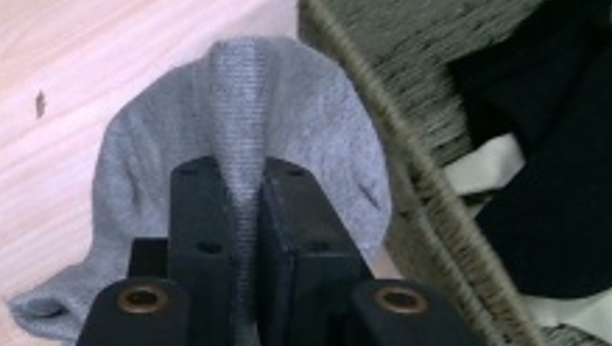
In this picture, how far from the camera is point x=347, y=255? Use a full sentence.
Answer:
Point x=347, y=255 appears at a camera distance of 3.3 inches.
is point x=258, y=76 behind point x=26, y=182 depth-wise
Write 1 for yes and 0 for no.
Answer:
0
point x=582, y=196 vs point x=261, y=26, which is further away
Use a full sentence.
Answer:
Of point x=582, y=196 and point x=261, y=26, the one sitting further away is point x=261, y=26.
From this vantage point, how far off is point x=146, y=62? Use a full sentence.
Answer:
Point x=146, y=62 sits 13.7 inches from the camera.
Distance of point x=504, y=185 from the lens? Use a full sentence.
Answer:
The camera is separated from point x=504, y=185 by 12.2 inches.
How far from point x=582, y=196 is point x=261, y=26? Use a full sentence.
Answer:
distance from point x=261, y=26 to point x=582, y=196 is roughly 7.3 inches
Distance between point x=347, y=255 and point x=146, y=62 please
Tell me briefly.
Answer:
Straight-line distance, point x=347, y=255 to point x=146, y=62: 11.4 inches.
